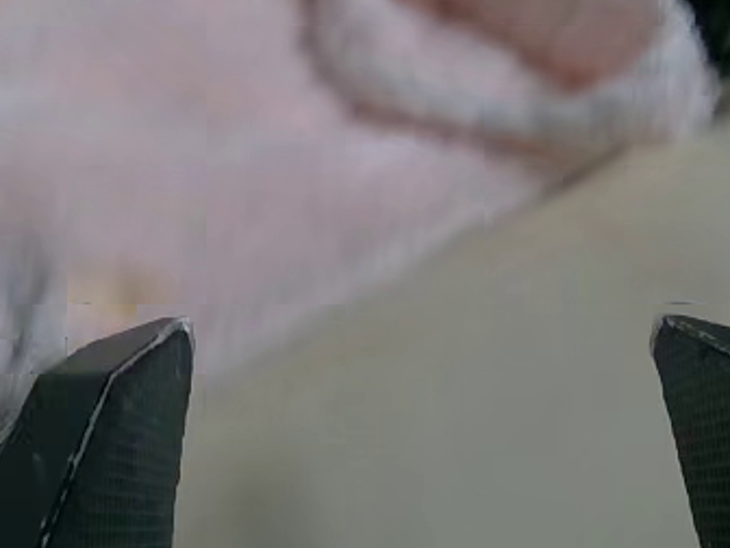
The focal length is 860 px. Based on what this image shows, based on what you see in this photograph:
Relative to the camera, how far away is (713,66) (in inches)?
8.27

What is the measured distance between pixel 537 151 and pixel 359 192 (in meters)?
0.044

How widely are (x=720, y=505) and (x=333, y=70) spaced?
132 millimetres

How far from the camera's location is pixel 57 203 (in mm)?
150

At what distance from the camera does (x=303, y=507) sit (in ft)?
0.434

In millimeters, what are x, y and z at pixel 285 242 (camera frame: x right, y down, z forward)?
(-15, -6, 164)

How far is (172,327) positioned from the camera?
97 mm

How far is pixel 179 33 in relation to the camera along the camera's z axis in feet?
0.621

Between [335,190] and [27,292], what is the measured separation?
0.064 m

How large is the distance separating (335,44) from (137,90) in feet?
0.153

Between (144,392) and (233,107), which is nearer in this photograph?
(144,392)

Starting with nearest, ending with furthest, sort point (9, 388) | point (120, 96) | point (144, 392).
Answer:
point (144, 392)
point (9, 388)
point (120, 96)

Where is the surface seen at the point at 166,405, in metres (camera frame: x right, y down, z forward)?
(-0.022, 0.015, 0.094)

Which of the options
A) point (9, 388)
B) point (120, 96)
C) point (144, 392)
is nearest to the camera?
point (144, 392)

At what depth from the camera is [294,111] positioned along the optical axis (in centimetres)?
18.4

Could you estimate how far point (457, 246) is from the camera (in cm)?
17.9

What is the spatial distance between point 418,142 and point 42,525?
138mm

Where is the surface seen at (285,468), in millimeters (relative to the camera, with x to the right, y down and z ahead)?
(-13, 31, 136)

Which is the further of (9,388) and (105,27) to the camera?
(105,27)

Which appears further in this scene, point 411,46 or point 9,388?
point 411,46

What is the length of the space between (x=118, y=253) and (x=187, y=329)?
0.050 metres

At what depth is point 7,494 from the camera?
6.4cm

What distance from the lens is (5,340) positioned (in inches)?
5.19
